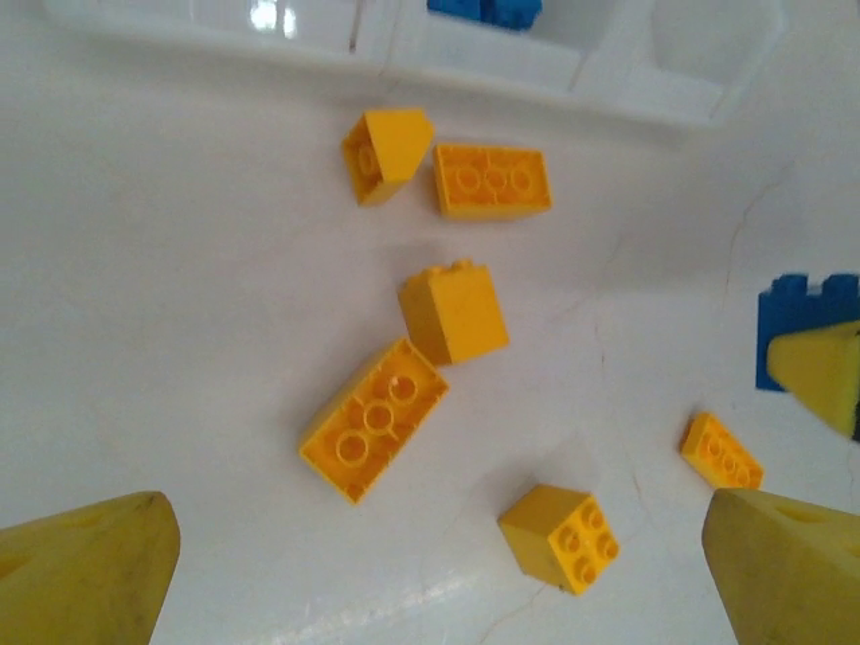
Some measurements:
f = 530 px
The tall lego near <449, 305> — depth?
8.9in

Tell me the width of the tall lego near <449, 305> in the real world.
1.7in

